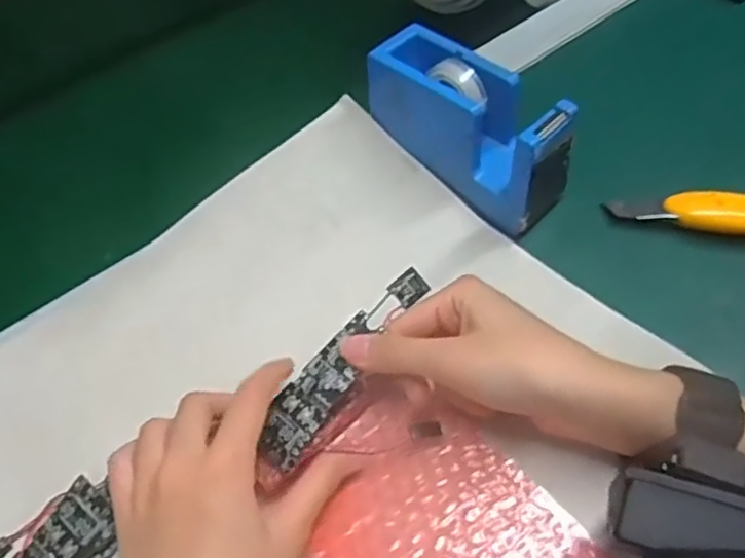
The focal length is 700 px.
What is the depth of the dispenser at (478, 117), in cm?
43.6
